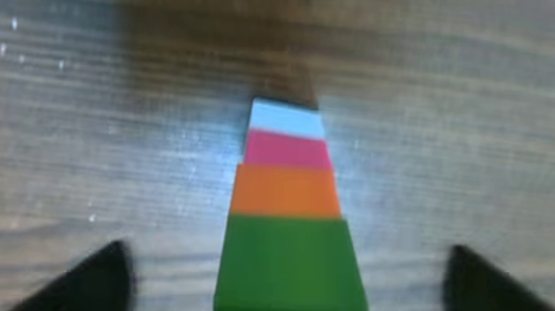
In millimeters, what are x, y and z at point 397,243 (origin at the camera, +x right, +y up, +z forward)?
(52, -38, 197)

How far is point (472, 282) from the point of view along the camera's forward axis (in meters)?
0.093

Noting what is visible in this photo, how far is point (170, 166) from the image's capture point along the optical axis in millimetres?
180

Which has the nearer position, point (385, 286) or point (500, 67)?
point (500, 67)

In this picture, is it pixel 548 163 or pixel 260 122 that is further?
pixel 548 163

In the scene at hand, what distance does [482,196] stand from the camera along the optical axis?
18.7 cm

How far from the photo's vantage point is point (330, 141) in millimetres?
176

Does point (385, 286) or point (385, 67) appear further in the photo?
point (385, 286)

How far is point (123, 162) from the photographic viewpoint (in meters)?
0.179

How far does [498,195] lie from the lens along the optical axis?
187 mm

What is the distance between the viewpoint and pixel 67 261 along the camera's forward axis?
200 millimetres

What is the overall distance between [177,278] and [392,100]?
0.120 meters

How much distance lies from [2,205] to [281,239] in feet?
0.482

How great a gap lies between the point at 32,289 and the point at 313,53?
16.1 cm

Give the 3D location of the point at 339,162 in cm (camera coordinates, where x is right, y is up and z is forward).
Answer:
(2.5, -0.3, 18.0)

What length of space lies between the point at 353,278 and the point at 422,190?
0.111m

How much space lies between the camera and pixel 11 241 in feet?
0.639

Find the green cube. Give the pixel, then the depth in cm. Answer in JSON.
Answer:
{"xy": [288, 281], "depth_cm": 8.3}
